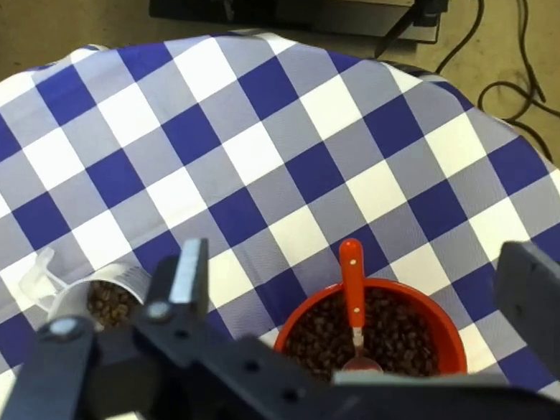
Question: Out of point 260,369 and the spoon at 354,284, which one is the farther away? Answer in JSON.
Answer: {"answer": "spoon at 354,284"}

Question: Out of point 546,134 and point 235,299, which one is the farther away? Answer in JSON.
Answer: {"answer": "point 546,134"}

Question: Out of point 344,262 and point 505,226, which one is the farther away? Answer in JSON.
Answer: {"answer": "point 505,226"}

